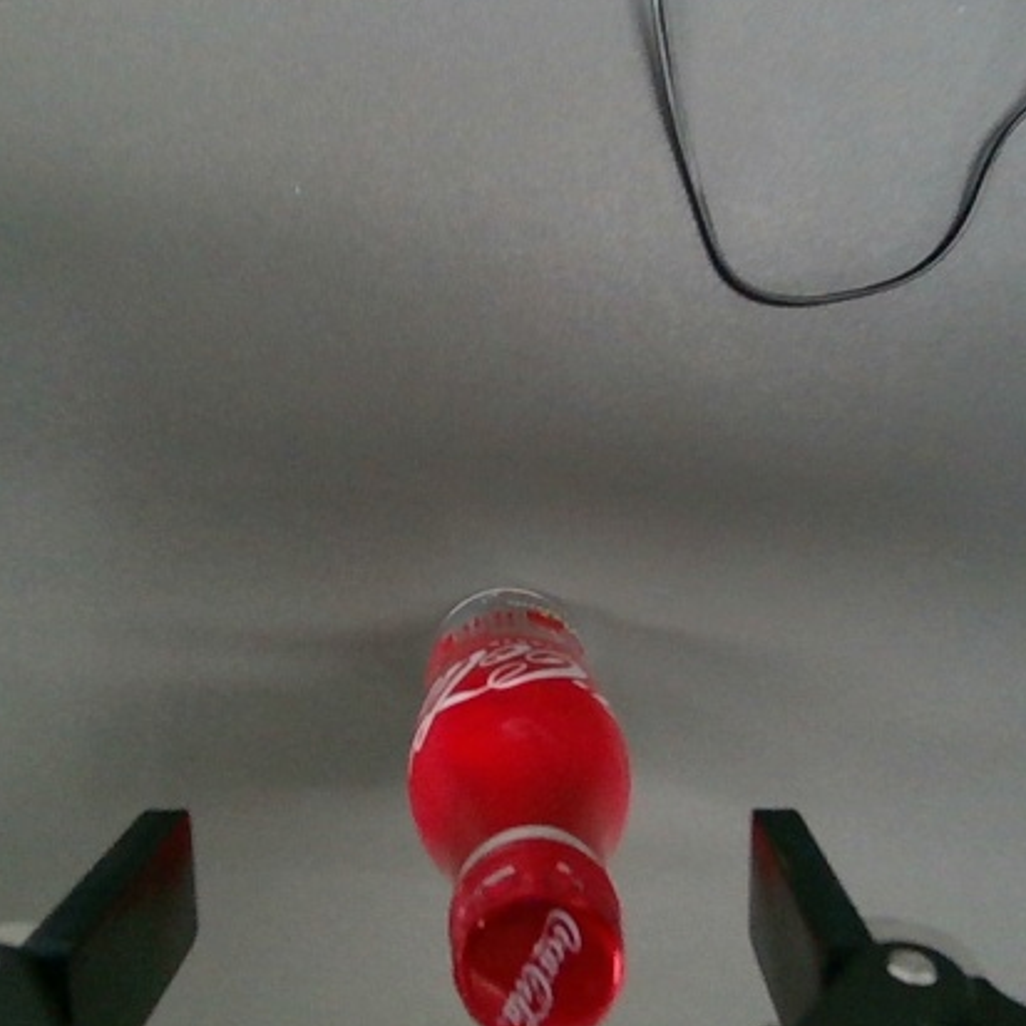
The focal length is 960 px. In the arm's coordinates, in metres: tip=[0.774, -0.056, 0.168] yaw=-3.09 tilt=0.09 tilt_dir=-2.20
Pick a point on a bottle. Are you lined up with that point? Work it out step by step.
Bottle: pixel (517, 753)
Spot straight below the gripper: (463, 753)
Offset right in the picture ≈ 0.011 m
Offset up in the picture ≈ 0.000 m
Picture right, in the arm's axes = (cos(yaw), sin(yaw)) = (cos(-3.09), sin(-3.09)) = (-0.999, -0.052)
Picture up, in the arm's axes = (-sin(yaw), cos(yaw)) = (0.052, -0.999)
Move = offset right × picture right + offset up × picture up = 0.011 × (-0.999, -0.052) + 0.000 × (0.052, -0.999) = (-0.011, -0.001) m
New position = tip + move = (0.774, -0.056) + (-0.011, -0.001) = (0.763, -0.057) m
Length of the move = √((-0.011)² + (-0.001)²) = 0.011 m
Lined up (within 0.02 m)? 0.011 < 0.02, so yes
